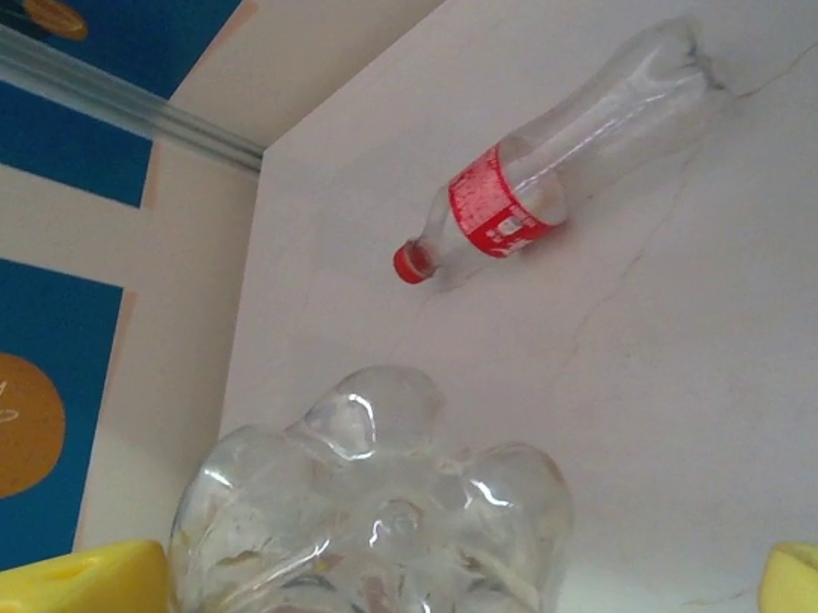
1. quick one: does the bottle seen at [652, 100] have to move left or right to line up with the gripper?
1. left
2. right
1
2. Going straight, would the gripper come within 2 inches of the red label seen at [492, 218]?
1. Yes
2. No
1
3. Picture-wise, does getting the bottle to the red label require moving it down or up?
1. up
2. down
2
